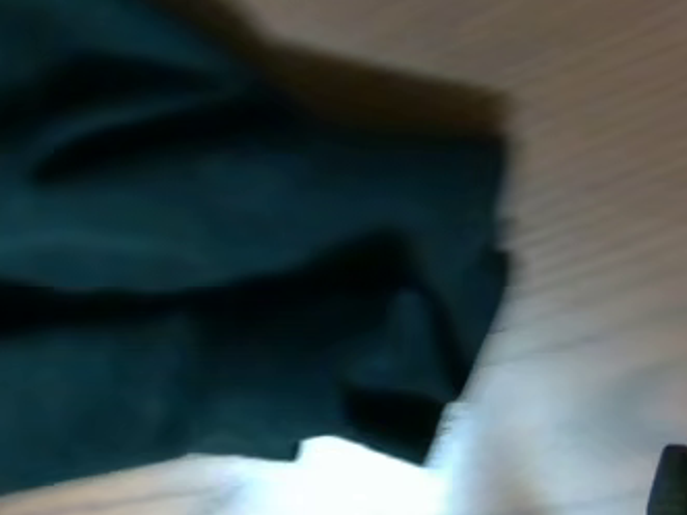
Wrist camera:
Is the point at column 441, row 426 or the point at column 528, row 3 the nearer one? Looks like the point at column 528, row 3.
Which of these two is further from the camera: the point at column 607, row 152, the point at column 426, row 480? The point at column 426, row 480 is deeper.
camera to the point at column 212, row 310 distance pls I'd say 22.1 centimeters.
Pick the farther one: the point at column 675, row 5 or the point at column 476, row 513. Farther: the point at column 476, row 513
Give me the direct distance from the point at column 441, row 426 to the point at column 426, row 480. It's about 2.9 centimeters.
